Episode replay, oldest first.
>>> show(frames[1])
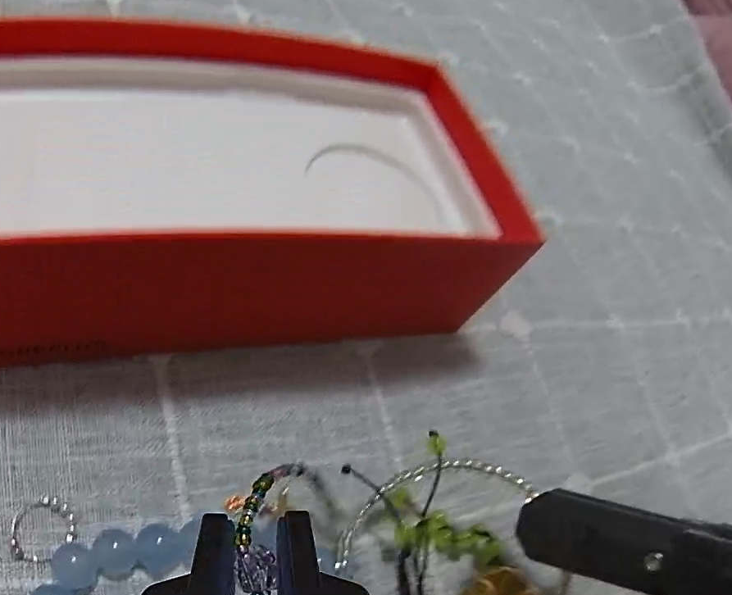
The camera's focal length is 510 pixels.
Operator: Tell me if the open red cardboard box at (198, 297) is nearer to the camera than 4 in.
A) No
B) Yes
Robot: A
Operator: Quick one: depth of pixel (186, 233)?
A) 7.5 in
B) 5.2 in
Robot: B
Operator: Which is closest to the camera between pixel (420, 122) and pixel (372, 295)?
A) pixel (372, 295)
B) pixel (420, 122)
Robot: A
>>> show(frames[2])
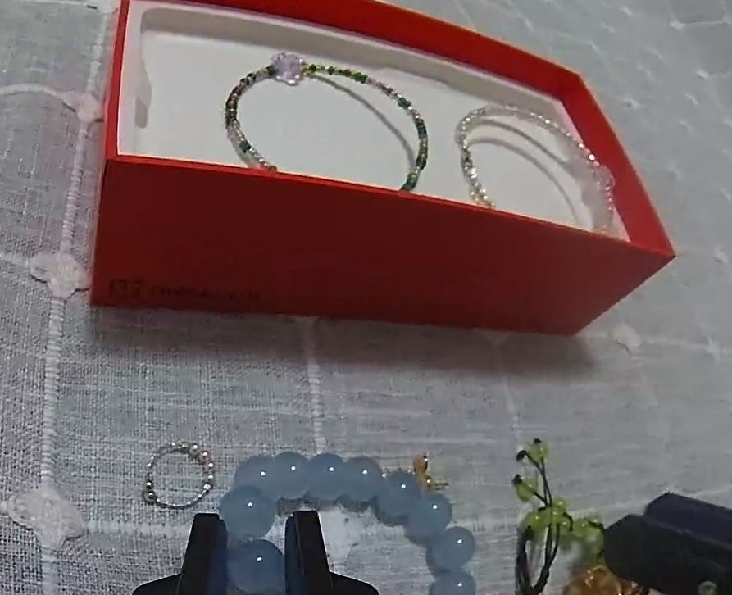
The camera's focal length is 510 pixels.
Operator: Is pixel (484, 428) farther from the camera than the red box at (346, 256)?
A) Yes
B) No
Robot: A
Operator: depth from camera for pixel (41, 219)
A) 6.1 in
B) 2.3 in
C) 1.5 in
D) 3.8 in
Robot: A
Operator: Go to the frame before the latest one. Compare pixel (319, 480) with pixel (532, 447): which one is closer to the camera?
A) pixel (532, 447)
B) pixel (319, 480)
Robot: B
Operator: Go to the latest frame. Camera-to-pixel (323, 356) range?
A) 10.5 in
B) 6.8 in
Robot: B
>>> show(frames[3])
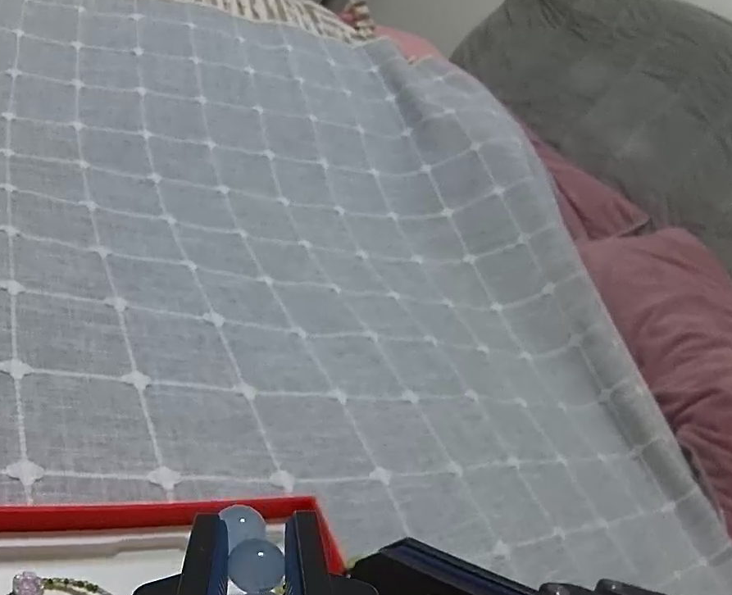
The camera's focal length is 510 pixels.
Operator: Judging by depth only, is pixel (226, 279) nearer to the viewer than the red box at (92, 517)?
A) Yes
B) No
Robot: B
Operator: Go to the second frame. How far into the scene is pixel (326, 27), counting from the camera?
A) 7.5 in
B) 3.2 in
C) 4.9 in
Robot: A
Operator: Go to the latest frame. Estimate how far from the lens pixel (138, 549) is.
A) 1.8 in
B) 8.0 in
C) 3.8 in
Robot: B
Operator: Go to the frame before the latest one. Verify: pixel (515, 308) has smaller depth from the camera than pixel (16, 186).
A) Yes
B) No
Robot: B
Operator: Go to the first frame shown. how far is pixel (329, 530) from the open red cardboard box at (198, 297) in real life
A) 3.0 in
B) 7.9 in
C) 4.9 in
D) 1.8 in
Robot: A
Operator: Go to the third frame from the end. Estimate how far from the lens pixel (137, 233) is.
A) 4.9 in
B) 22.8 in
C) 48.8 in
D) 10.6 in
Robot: A
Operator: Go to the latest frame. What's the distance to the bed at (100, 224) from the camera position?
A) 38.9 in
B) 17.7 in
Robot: B
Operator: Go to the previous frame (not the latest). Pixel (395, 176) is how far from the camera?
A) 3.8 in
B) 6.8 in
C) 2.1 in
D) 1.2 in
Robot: B
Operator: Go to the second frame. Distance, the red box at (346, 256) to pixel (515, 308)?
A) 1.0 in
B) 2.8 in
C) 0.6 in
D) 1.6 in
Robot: B
